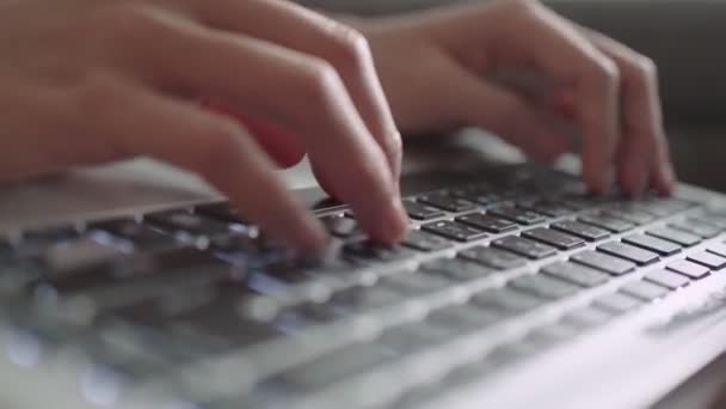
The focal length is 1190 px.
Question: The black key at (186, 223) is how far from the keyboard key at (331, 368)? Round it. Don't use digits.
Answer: seven centimetres

